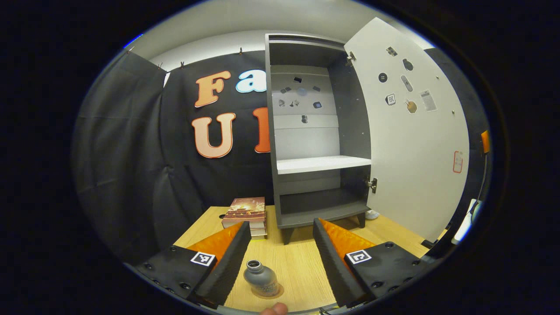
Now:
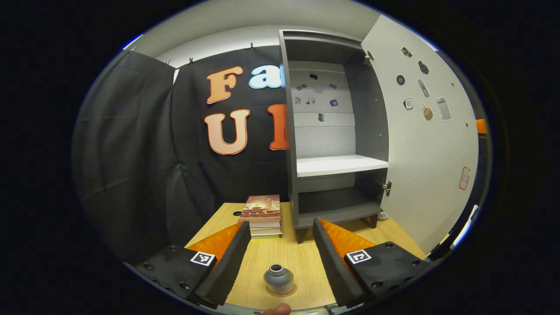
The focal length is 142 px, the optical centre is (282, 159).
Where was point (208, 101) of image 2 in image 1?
[196, 105]
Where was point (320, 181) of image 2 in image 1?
[305, 182]
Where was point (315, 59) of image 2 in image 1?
[300, 63]
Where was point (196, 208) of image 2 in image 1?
[183, 212]
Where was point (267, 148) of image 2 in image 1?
[252, 152]
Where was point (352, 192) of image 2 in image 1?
[338, 193]
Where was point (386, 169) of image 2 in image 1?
[369, 166]
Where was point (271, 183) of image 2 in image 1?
[255, 186]
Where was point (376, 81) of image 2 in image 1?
[357, 80]
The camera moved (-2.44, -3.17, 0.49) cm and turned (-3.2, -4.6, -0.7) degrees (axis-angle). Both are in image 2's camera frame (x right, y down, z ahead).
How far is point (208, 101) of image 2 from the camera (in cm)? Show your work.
Same point in image 1: (196, 105)
Lens distortion: too large to triangulate
Estimated depth ~ 81.4 cm
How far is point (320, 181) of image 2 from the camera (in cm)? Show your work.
Same point in image 1: (305, 182)
Lens distortion: small
Corrected for the turn = (305, 182) rotated by (3.2, 4.6, 0.7) degrees = (316, 175)
Parallax in y = 175 - 181 = -6 px, too small to triangulate
Estimated depth ~ 68.6 cm
